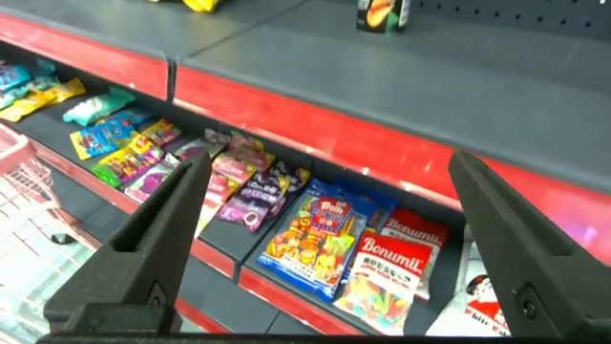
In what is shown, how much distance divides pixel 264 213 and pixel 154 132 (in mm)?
497

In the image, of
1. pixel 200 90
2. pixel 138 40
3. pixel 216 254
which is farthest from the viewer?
pixel 216 254

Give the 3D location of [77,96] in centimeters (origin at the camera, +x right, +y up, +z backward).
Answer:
(-83.4, 27.5, -113.3)

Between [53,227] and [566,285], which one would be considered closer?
[566,285]

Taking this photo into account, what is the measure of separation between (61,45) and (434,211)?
72.7cm

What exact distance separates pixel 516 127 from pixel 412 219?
0.490 metres

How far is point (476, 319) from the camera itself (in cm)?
50.4

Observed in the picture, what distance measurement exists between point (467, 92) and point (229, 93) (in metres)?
0.219

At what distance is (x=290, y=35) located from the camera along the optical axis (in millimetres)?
390

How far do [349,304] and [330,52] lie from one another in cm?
41.7

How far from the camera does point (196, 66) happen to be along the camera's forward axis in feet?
1.047

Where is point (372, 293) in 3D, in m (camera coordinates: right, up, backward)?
(0.116, -0.214, -0.548)

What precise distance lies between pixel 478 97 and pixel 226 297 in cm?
94.3

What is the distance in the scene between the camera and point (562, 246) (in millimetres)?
79

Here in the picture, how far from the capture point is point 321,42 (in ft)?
1.221

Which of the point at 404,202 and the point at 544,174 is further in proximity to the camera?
the point at 404,202

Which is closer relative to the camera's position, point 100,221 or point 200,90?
point 200,90

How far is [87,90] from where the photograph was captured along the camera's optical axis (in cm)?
117.0

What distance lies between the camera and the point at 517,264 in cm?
8.3

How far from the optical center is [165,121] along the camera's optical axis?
998mm

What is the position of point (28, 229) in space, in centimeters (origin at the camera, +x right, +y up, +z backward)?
(-109.7, -22.9, -122.5)

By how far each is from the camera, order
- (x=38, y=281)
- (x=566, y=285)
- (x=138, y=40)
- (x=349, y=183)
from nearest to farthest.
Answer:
(x=566, y=285), (x=138, y=40), (x=349, y=183), (x=38, y=281)

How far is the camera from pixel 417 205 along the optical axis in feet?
2.329
